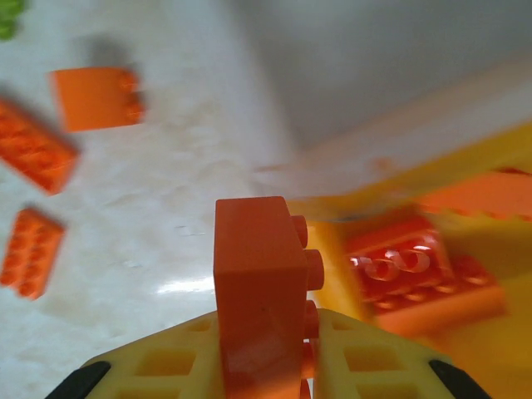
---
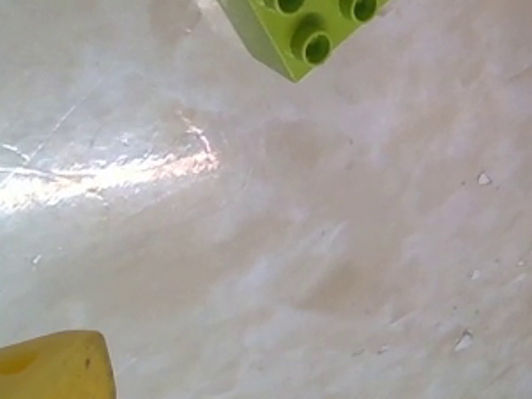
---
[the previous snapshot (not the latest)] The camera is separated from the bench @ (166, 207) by two hundred fourteen millimetres.
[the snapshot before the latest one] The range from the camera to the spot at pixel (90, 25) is one hundred eighty-seven millimetres.
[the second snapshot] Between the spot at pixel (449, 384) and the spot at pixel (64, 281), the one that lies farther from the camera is the spot at pixel (449, 384).
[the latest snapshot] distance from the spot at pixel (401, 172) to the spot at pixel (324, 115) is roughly fifty millimetres
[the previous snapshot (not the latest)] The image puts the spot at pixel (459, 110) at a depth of one hundred seventy-one millimetres.
